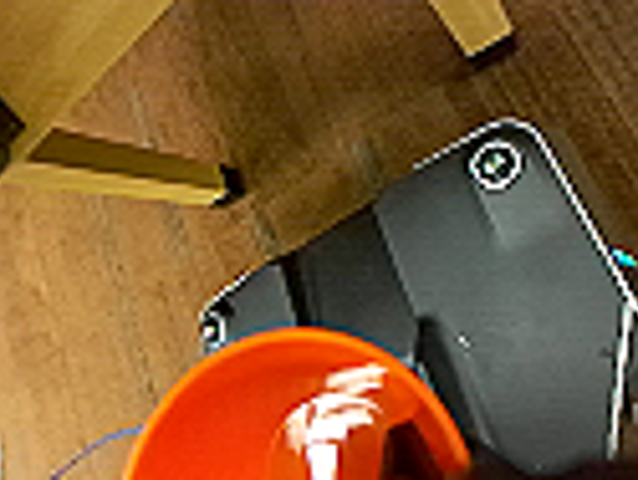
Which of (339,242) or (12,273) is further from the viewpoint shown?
(12,273)

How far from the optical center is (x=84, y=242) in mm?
1585

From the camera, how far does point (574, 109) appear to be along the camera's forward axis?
714 mm

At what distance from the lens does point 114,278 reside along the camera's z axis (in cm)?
148.2

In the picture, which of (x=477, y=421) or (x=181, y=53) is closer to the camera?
(x=477, y=421)

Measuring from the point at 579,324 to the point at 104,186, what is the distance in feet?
2.681

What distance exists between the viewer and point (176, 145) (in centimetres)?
130.4

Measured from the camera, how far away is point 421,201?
0.579 meters

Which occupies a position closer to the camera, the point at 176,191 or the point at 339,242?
the point at 339,242

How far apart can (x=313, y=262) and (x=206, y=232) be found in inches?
22.74

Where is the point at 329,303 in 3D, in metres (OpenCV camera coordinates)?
(0.017, 0.096, 0.696)

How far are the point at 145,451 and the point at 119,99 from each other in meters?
1.513

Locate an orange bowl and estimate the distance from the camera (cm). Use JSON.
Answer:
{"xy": [293, 411], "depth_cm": 16.4}

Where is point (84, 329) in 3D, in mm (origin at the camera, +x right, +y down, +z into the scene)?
(-769, 295, 1588)

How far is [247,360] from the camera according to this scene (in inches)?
5.64

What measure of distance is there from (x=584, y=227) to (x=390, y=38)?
596mm

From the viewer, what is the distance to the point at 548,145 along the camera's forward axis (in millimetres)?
524

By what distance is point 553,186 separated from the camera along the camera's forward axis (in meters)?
0.496
